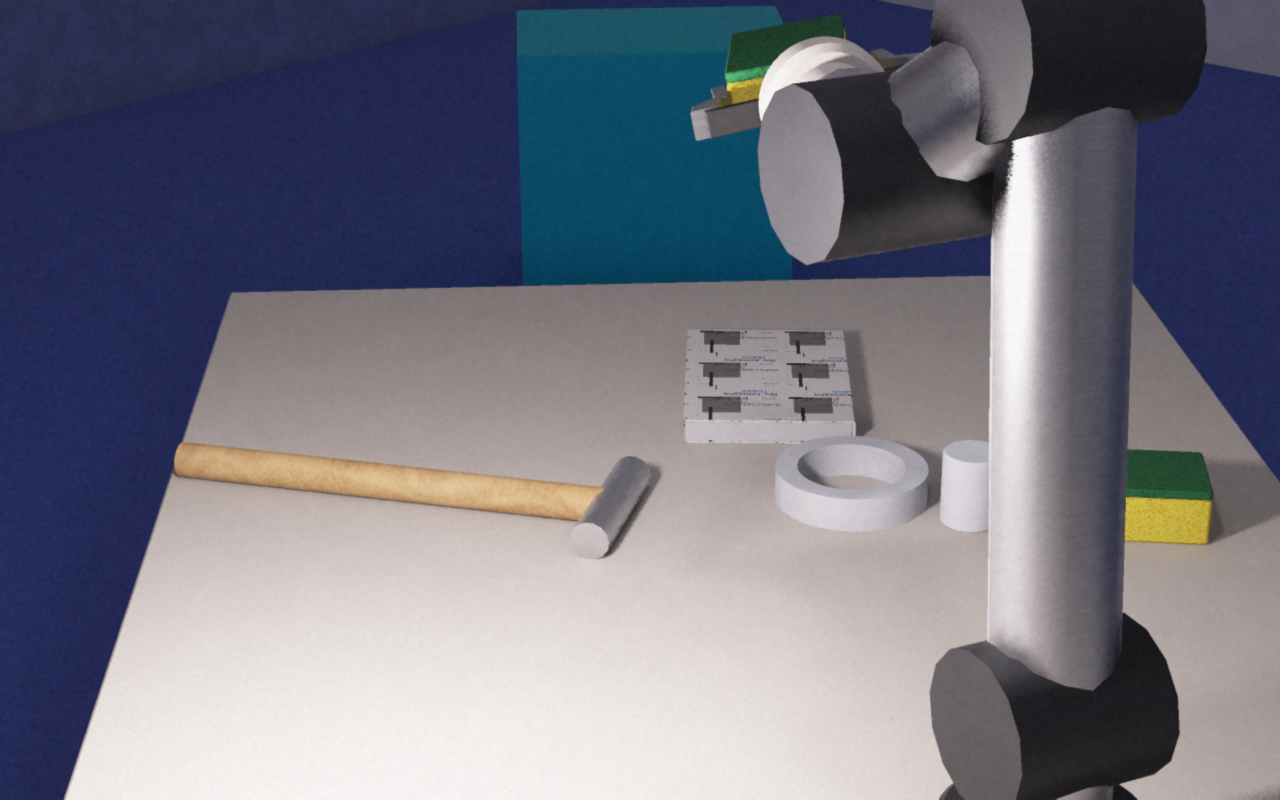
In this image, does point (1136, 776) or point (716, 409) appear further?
point (716, 409)

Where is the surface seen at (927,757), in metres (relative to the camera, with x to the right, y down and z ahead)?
(0.162, 0.201, 1.279)

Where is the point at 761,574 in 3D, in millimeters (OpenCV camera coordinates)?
(79, 114, 1485)

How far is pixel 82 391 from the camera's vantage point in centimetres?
333.9

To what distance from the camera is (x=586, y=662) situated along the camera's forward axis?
1.380 meters

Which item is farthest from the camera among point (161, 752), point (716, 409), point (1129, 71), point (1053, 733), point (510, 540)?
point (716, 409)

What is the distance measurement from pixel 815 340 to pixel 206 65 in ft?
10.949

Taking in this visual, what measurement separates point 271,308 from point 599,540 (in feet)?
1.826

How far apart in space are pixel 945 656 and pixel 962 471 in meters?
0.401

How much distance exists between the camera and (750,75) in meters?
1.252

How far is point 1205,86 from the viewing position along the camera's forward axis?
4870mm

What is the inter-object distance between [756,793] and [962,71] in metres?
0.433

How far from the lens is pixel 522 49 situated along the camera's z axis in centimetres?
350.5

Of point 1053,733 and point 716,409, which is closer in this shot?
point 1053,733

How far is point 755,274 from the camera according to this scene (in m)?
3.638

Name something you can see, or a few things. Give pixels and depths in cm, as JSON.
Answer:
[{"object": "cylinder", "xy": [965, 486], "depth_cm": 152.7}, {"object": "hammer", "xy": [435, 487], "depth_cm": 156.8}]

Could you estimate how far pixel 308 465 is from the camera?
1.591 m

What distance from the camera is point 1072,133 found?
1.013 meters
